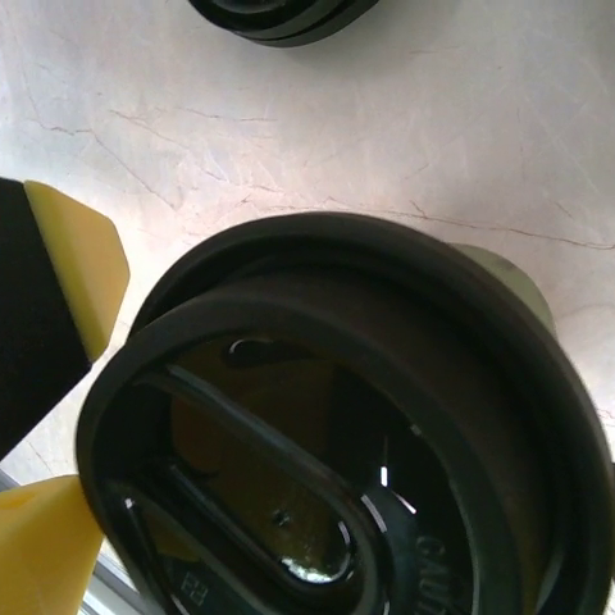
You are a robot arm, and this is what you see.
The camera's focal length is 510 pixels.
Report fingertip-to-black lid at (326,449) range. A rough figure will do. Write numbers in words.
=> twenty-four millimetres
